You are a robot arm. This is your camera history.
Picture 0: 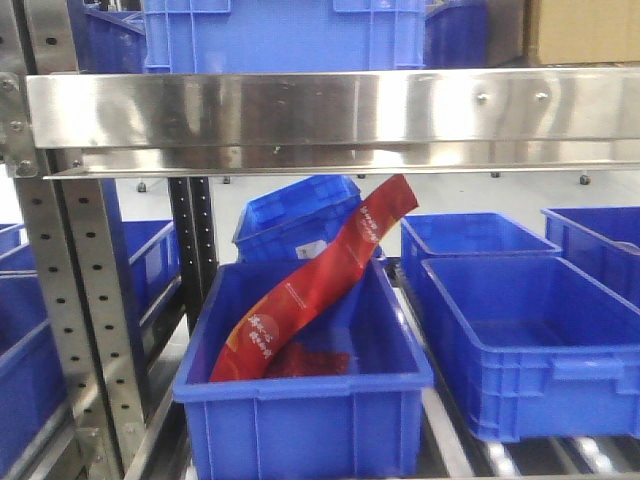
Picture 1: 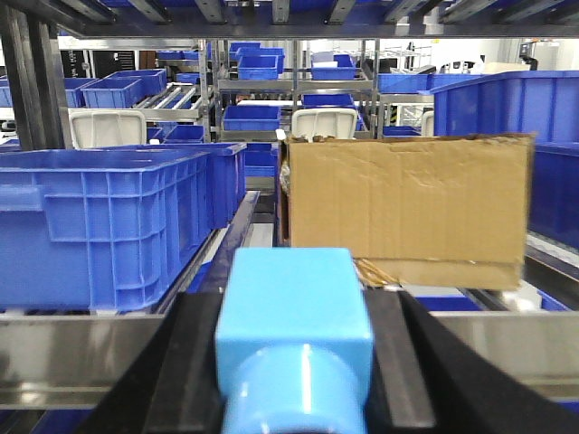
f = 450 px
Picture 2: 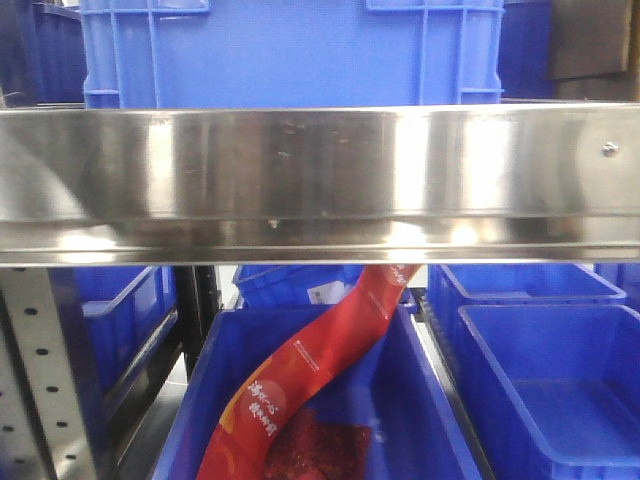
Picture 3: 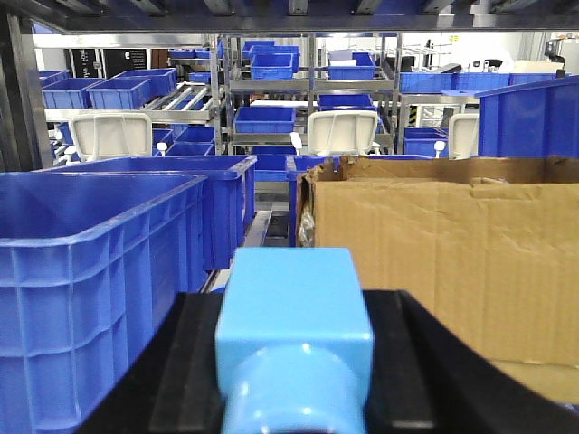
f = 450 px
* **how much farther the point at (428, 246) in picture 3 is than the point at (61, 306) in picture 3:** 8.7 cm
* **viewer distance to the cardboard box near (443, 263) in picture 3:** 38.9 cm
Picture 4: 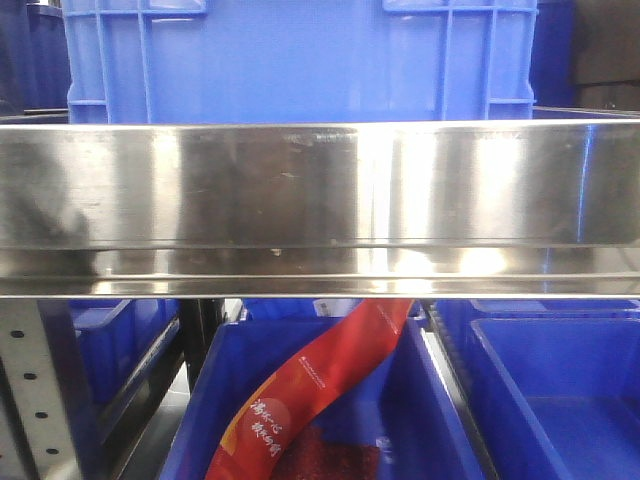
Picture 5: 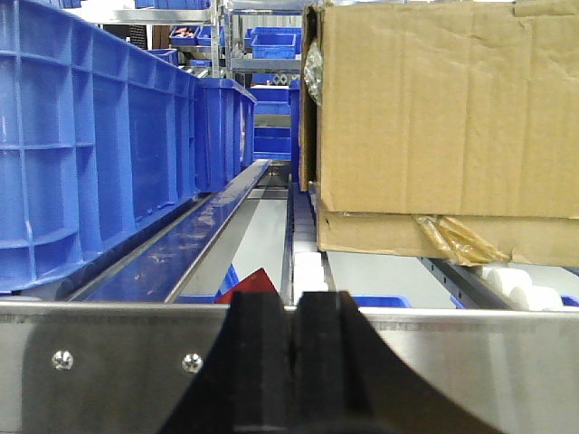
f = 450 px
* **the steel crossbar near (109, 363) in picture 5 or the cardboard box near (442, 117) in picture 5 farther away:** the cardboard box
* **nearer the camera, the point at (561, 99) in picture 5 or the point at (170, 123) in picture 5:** the point at (561, 99) in picture 5
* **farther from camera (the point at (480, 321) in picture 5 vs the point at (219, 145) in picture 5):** the point at (219, 145) in picture 5
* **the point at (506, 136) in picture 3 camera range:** 74.5 cm
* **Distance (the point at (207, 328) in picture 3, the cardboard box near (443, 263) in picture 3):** 33.0 cm
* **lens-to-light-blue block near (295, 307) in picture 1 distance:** 9.3 cm
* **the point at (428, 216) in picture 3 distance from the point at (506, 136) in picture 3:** 45.1 cm
